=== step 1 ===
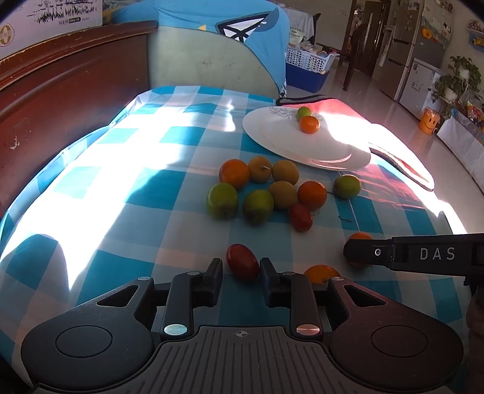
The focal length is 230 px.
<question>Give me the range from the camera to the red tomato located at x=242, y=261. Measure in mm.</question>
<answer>roughly 154 mm</answer>
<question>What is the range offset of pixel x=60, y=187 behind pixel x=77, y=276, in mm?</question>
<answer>roughly 65 mm</answer>
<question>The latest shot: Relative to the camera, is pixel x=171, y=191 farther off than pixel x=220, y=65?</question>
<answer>no</answer>
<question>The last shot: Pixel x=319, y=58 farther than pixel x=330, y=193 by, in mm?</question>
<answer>roughly 1146 mm</answer>
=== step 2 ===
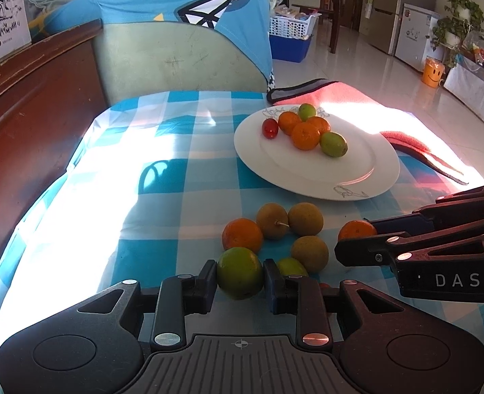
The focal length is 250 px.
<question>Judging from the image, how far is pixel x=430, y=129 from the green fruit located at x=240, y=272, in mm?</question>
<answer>roughly 1504 mm</answer>
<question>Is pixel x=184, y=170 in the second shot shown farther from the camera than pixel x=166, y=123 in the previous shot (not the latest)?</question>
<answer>no</answer>
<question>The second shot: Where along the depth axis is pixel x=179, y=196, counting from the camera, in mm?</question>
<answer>roughly 249 mm</answer>
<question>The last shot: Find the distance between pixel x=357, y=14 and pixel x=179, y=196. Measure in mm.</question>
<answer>roughly 4699 mm</answer>
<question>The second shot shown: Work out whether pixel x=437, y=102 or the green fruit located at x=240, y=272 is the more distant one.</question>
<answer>pixel x=437, y=102</answer>
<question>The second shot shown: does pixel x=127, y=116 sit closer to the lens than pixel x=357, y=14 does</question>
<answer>yes</answer>
